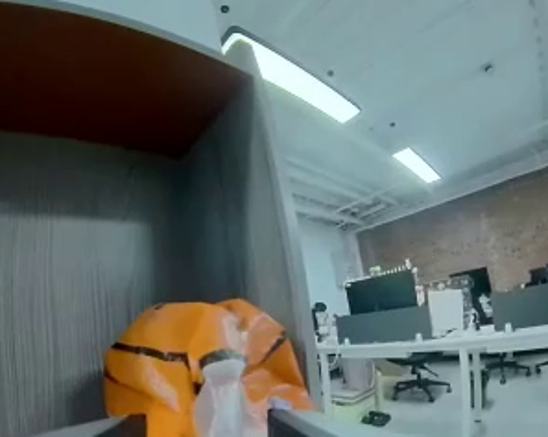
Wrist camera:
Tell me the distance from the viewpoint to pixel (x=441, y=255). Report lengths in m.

4.693 m

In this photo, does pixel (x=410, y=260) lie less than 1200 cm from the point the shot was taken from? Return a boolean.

true

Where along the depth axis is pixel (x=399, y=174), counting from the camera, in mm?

4191 mm

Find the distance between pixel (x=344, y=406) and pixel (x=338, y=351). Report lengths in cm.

58.7 cm

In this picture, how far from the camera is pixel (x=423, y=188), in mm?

4818 mm

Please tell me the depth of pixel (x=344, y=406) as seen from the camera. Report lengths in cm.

226.8 cm

